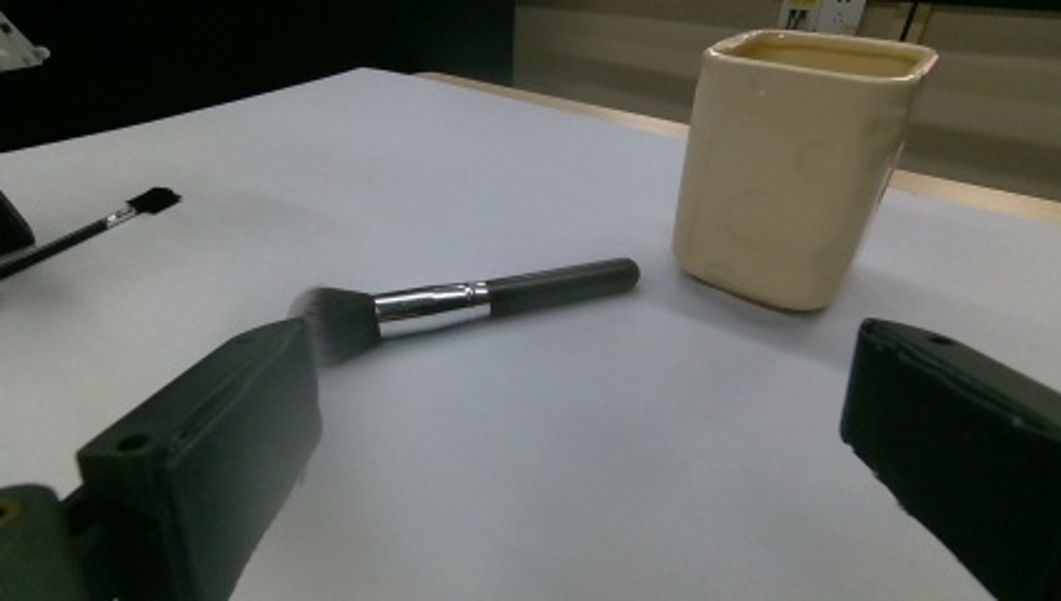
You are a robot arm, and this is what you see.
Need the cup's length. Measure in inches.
5.2 inches
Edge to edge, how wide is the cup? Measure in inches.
3.1 inches
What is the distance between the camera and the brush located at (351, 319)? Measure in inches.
8.9 inches
